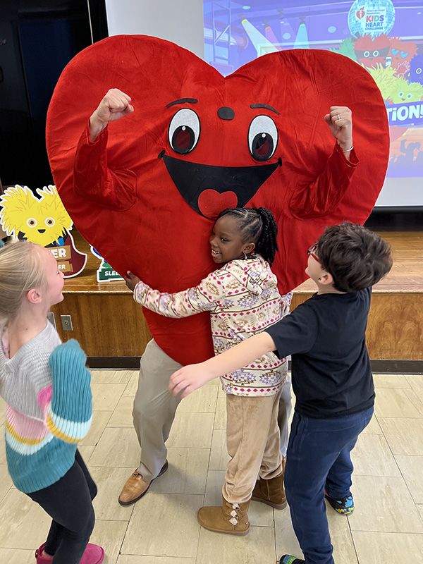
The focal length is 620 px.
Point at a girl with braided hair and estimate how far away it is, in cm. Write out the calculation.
Pixel: (249, 385)
Opposite edges: (230, 210), (247, 531)
Size in the image = sqrt((247 - 230)^2 + (531 - 210)^2) = 321 px
Physical size: about 118.8 cm
Depth = focal length * physical size / size in the image = 620 * 118.8 / 321 = 229.5 cm
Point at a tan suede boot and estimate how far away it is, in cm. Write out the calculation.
Pixel: (225, 518)
Opposite edges: (197, 517), (247, 519)
Size in the image = sqrt((247 - 197)^2 + (519 - 517)^2) = 50 px
Physical size: about 20.5 cm
Depth = focal length * physical size / size in the image = 620 * 20.5 / 50 = 254.2 cm
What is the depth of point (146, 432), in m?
2.58
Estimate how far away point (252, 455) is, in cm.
234.9
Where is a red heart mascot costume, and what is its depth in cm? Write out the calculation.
Pixel: (205, 176)
Opposite edges: (120, 500), (290, 53)
Size in the image = sqrt((290 - 120)^2 + (500 - 53)^2) = 478 px
Physical size: about 179.2 cm
Depth = focal length * physical size / size in the image = 620 * 179.2 / 478 = 232.4 cm
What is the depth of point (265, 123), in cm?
231.7
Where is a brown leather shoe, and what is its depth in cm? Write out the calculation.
Pixel: (137, 487)
Opposite edges: (119, 502), (167, 462)
Size in the image = sqrt((167 - 119)^2 + (502 - 462)^2) = 62 px
Physical size: about 26.9 cm
Depth = focal length * physical size / size in the image = 620 * 26.9 / 62 = 269.0 cm
